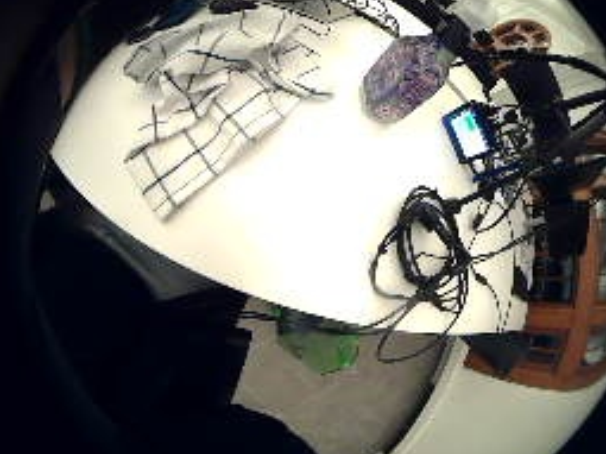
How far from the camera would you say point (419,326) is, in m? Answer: 0.271 m from the camera.
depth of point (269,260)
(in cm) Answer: Roughly 22.6 cm from the viewpoint.
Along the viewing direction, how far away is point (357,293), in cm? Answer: Depth: 24.0 cm.
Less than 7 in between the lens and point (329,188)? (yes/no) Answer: No.
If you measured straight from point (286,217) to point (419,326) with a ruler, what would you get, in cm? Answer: I'd say 31.9 cm.
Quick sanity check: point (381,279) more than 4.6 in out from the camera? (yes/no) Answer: Yes.
